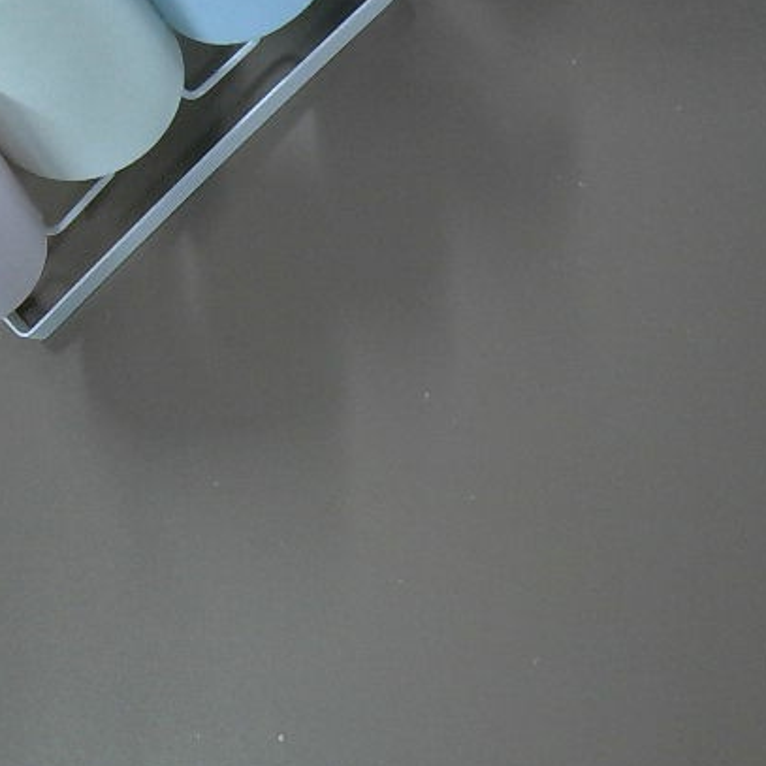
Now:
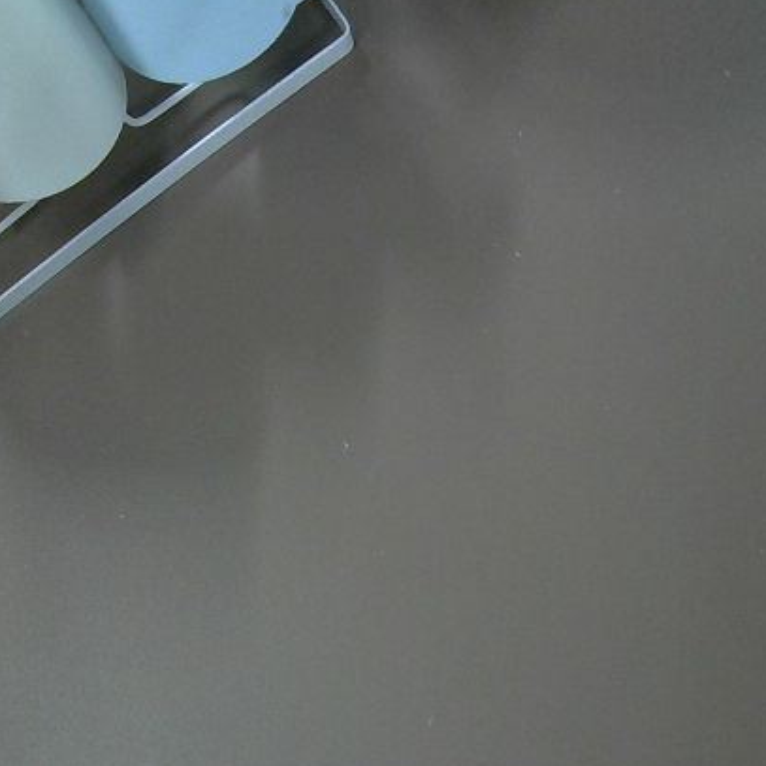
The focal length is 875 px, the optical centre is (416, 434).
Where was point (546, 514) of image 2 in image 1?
[634, 445]
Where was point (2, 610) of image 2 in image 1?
[111, 584]
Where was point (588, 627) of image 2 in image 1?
[687, 555]
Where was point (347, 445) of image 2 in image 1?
[427, 394]
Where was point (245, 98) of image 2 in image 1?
[294, 59]
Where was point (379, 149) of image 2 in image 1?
[432, 95]
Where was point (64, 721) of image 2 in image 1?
[179, 686]
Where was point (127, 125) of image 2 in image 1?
[184, 99]
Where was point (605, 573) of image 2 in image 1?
[699, 498]
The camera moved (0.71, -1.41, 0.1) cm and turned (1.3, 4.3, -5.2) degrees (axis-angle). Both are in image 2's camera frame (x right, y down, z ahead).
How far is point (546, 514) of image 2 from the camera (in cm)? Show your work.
Match in image 1: (634, 445)
Lens distortion: small
Without the rotation = (634, 445) rotated by (-1.3, -4.3, 5.2) degrees = (563, 481)
Disparity in y = 481 - 514 = -33 px
Pixels from centre = 481 - 434 = 47 px
Depth = (focal length * move down - pixels from centre * move ahead) / disparity = (875 * (-1.41) - 47 * 0.1) / (-33) = (-1233.75 - 4.7) / (-33) = -1238.45 / (-33) = 37.5 cm
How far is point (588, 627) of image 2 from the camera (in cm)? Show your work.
Match in image 1: (687, 555)
Lens distortion: small
Without the rotation = (687, 555) rotated by (-1.3, -4.3, 5.2) degrees = (605, 593)
Disparity in y = 593 - 627 = -34 px
Pixels from centre = 593 - 434 = 159 px
Depth = (focal length * move down - pixels from centre * move ahead) / disparity = (875 * (-1.41) - 159 * 0.1) / (-34) = (-1233.75 - 15.9) / (-34) = -1249.65 / (-34) = 36.8 cm
